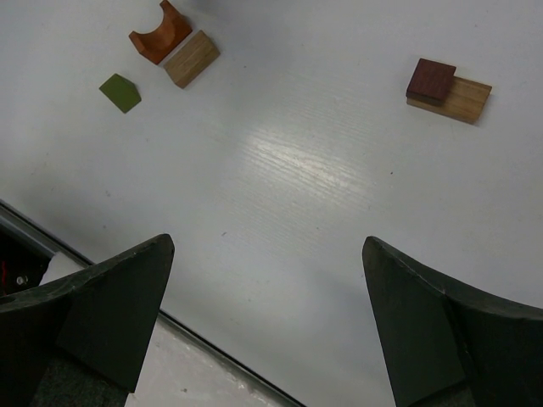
In image terms, to be aligned with the gripper, the dark brown square block seen at (432,80) must travel to the left.
Looking at the tan slab seen at (468,102), you'd find the gripper off to the left in this shot.
